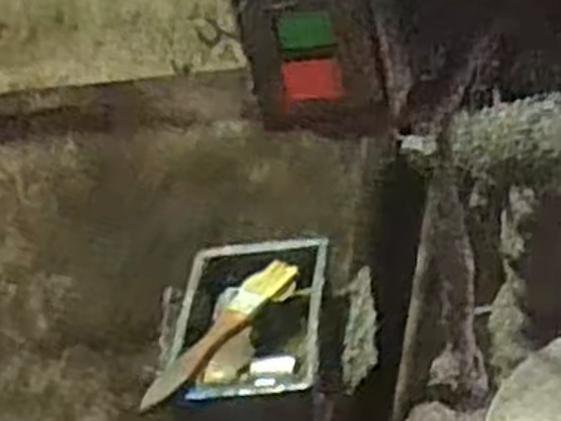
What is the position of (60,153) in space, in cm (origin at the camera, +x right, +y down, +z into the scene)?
(-30.5, -7.8, 145.5)

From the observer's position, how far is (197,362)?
2.132 feet

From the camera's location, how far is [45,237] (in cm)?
154.6

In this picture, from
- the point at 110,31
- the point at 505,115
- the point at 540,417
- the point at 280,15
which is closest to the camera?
the point at 280,15

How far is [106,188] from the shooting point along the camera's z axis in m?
1.49

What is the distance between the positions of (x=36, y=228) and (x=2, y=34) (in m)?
0.34

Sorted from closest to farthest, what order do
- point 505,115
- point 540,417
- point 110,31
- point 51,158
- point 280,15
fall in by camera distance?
1. point 280,15
2. point 540,417
3. point 505,115
4. point 110,31
5. point 51,158

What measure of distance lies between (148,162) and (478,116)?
35.84 inches

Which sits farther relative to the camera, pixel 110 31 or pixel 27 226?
pixel 27 226

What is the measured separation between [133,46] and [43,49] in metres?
0.11

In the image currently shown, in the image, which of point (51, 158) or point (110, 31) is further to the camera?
point (51, 158)

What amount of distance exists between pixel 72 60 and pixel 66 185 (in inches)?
9.05

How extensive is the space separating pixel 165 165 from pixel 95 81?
0.17 m

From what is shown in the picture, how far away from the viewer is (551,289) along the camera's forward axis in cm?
68.5

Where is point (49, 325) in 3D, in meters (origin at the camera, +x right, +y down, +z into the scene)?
(-0.360, 0.181, 1.633)

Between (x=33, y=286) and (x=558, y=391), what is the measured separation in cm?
117.8

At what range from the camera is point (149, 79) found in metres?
1.36

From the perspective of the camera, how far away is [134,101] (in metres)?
1.39

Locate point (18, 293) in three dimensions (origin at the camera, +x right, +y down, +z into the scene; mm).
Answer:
(-398, 128, 1594)

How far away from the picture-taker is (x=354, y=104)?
0.40 meters

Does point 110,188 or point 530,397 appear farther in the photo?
point 110,188

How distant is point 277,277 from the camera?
2.351 feet

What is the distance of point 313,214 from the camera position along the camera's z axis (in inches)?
56.32
